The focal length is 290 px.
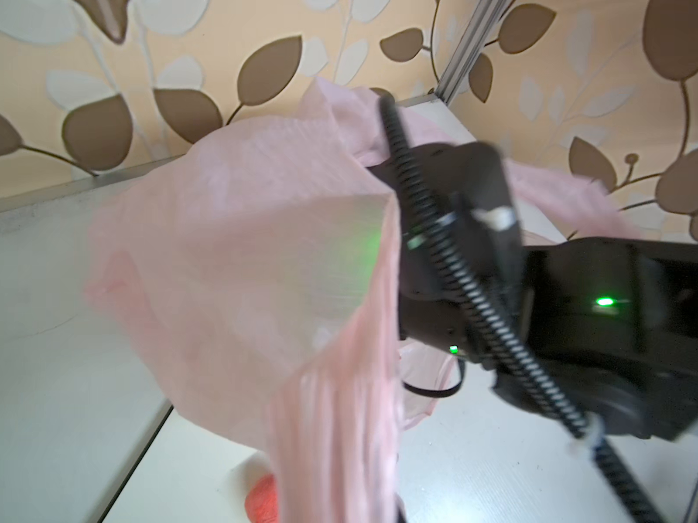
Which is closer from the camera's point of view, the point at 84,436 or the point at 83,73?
the point at 84,436

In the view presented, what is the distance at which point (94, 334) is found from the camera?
0.958ft

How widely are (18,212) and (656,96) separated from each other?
33.53 inches

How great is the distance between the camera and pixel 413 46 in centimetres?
52.8

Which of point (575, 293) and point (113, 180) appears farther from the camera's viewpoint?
point (113, 180)

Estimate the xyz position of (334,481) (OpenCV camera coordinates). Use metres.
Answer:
(-0.003, 0.047, 0.066)

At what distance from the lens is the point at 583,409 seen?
119mm

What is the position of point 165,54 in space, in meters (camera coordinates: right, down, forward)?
(-0.204, -0.216, 0.327)

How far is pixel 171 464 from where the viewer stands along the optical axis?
257 mm

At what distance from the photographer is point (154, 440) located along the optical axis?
26.0 centimetres

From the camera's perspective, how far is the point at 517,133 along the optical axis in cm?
60.3

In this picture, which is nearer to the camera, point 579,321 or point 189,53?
point 579,321

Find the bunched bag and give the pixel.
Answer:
(252, 253)

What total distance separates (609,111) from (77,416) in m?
0.795

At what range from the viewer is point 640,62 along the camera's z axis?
0.428 meters

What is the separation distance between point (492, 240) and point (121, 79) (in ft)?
1.345

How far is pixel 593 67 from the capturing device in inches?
18.57

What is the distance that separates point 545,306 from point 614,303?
0.085ft
